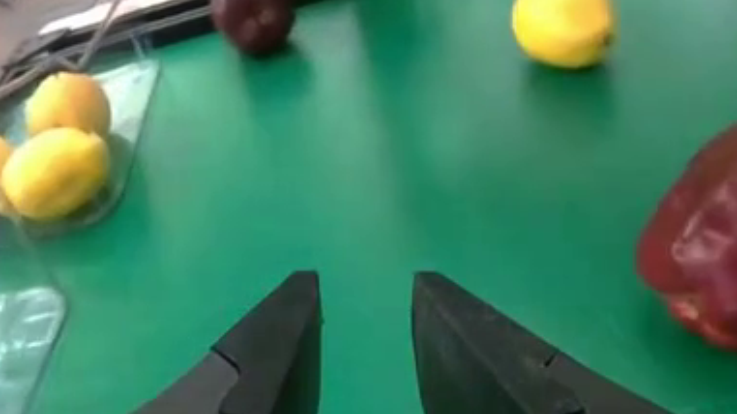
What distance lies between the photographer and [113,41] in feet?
1.890

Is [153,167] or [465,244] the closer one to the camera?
[465,244]

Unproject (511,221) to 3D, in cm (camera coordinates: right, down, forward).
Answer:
(6.7, 0.7, 30.6)

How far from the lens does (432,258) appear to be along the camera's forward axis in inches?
11.78

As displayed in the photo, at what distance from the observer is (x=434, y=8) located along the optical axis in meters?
0.497

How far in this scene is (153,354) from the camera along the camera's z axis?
29.3 cm

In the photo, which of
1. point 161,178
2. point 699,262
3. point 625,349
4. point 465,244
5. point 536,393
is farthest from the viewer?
point 161,178

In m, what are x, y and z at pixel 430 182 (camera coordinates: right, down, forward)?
(0.032, -0.013, 0.341)

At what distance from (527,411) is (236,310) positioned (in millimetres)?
253

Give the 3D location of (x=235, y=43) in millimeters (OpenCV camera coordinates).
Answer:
(-107, -130, 489)

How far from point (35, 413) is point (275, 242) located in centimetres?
14.1

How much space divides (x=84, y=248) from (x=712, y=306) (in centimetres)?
32.6

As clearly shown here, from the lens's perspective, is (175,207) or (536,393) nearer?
(536,393)

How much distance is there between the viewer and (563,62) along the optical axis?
0.379m

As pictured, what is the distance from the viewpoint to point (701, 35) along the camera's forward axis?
383 mm

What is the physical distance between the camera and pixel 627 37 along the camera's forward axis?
40.0cm

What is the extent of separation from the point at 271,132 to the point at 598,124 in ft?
0.659

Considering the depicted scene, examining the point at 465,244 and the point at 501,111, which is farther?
the point at 501,111

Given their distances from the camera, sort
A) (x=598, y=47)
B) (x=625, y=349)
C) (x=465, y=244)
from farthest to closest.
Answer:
1. (x=598, y=47)
2. (x=465, y=244)
3. (x=625, y=349)

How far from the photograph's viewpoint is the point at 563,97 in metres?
0.370

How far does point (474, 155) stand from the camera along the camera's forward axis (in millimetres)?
349

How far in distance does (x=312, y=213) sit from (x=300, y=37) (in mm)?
224

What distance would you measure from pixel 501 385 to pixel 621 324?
0.201 metres
